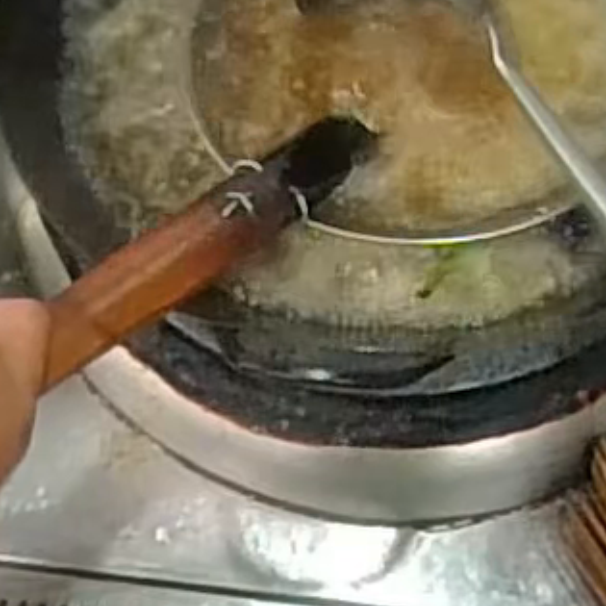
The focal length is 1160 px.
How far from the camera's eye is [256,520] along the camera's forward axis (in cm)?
75.1

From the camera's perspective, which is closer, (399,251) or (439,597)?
(399,251)

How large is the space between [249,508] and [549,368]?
213mm

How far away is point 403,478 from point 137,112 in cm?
28.6

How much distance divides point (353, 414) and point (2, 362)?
25.9 cm

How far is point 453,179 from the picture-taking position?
2.104 ft

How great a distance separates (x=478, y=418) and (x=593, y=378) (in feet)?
0.239

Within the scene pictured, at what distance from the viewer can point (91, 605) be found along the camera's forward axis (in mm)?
735

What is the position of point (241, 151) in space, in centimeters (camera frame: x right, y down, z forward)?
(-3.5, -8.5, 65.2)

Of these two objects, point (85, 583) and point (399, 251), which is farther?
point (85, 583)

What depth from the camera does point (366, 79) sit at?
672mm

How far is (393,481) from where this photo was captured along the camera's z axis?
0.755 meters

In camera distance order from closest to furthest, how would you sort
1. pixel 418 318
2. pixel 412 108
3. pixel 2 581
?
pixel 418 318 → pixel 412 108 → pixel 2 581

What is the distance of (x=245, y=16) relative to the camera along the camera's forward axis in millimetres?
692

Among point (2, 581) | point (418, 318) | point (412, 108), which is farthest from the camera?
point (2, 581)

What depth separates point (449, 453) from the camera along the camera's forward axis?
75.3cm

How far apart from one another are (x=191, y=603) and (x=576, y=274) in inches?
12.41

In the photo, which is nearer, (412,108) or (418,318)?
(418,318)

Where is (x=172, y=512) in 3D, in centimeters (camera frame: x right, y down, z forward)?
(-8.2, 13.1, 75.8)

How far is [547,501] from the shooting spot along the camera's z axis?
0.740 meters

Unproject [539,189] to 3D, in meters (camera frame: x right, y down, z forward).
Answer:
(0.132, -0.063, 0.638)

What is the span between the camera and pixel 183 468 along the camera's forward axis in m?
0.766

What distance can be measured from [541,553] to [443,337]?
0.212 metres
